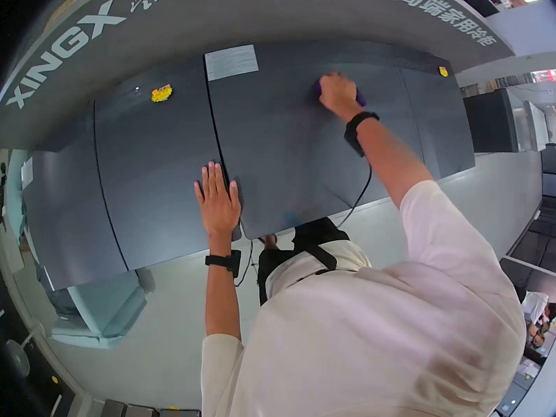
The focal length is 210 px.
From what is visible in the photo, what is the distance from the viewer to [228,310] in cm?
40.7

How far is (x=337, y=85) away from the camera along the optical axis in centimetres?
41.9

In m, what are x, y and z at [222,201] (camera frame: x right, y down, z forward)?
(-0.126, -0.015, 0.478)

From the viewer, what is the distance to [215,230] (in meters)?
0.47

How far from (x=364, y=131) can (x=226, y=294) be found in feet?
1.41

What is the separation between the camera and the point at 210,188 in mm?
480

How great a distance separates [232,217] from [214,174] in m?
0.11

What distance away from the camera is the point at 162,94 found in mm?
438

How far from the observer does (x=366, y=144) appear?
1.144 feet

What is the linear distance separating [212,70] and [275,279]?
1.906 feet

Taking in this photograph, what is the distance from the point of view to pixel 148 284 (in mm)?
1277

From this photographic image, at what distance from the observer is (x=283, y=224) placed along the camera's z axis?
0.55 m

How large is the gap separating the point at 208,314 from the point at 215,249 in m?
0.15

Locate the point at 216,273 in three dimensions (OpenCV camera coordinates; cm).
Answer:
(-13.6, 13.9, 43.6)

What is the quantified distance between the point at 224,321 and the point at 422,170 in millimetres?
460

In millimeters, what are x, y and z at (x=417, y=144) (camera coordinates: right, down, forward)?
(455, -216, 574)

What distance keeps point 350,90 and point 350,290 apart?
41.8 centimetres

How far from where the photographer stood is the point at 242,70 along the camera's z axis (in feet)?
1.51
